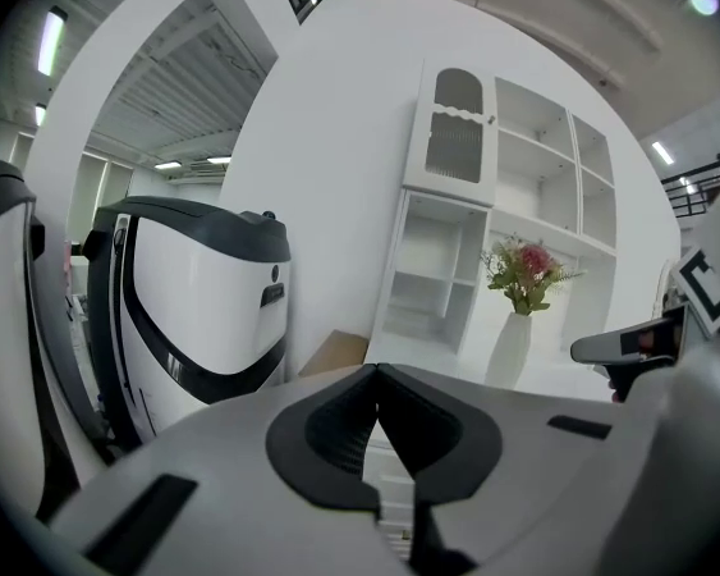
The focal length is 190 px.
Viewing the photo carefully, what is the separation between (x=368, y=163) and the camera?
0.764 m

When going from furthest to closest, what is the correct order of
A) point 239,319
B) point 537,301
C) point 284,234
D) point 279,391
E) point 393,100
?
point 393,100, point 284,234, point 239,319, point 537,301, point 279,391

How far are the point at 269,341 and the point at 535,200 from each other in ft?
4.140

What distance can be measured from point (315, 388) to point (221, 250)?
1.360ft

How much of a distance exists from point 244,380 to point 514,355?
25.57 inches

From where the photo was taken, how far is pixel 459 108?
462 mm

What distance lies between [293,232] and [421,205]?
581mm

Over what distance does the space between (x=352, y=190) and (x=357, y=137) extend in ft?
0.897

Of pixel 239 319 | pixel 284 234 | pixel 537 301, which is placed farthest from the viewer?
pixel 284 234

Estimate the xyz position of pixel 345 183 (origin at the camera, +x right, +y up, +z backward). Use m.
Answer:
(-0.068, 0.465, -0.794)

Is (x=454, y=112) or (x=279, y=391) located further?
(x=454, y=112)

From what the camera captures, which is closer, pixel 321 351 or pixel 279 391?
pixel 279 391

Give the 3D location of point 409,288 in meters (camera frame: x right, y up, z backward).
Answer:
(0.211, -0.004, -0.800)

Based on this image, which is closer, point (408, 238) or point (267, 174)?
point (408, 238)

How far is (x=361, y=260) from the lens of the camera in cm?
81.9

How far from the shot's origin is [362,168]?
77.2 cm

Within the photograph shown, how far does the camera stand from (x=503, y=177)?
0.668 m

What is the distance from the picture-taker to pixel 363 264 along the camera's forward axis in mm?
819

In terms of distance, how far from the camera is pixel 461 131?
47.4 centimetres

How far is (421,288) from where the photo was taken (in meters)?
0.792

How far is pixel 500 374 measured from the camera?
322 mm

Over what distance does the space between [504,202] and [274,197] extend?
3.592 ft

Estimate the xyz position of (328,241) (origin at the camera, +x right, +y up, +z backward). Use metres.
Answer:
(-0.143, 0.206, -0.837)
